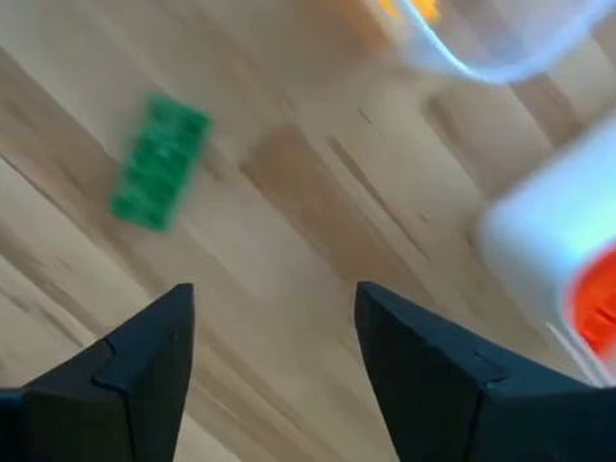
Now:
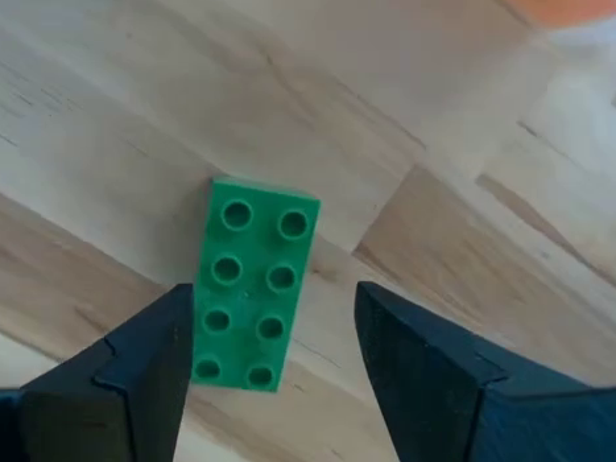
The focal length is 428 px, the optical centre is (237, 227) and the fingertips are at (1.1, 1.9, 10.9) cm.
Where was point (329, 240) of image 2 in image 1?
[220, 152]
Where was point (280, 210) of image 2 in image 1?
[183, 114]
